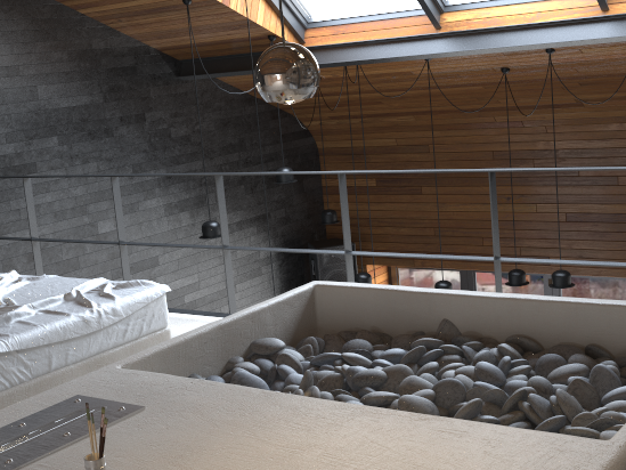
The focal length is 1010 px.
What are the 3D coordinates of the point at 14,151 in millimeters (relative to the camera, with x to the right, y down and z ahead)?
(-2362, -663, 7894)

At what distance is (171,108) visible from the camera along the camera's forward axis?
30.8 feet

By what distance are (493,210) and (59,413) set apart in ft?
9.70

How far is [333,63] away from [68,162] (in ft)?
7.75

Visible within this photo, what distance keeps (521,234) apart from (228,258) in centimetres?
460

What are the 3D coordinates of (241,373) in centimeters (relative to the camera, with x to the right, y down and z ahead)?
(-27, 52, 378)

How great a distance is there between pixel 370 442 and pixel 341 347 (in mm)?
1599

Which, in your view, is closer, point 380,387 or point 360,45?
point 380,387

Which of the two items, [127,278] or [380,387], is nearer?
[380,387]

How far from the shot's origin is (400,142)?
424 inches

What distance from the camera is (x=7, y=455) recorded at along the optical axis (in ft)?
8.99

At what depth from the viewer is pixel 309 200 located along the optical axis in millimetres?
11305

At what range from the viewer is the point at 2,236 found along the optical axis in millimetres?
7826

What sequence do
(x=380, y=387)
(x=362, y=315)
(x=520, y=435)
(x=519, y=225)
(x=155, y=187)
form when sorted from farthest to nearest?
1. (x=519, y=225)
2. (x=155, y=187)
3. (x=362, y=315)
4. (x=380, y=387)
5. (x=520, y=435)

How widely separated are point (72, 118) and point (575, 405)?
6105 mm

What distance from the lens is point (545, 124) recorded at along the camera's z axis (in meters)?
9.78

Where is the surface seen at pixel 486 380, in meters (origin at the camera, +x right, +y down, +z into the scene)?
(0.60, 0.51, 3.56)

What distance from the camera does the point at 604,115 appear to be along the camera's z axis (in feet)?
30.8

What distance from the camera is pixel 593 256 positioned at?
989cm

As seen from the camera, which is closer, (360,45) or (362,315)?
(362,315)

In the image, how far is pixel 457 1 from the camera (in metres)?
7.90

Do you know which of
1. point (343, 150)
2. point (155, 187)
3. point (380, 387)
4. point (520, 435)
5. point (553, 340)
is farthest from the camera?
point (343, 150)

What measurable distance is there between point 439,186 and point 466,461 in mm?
8316
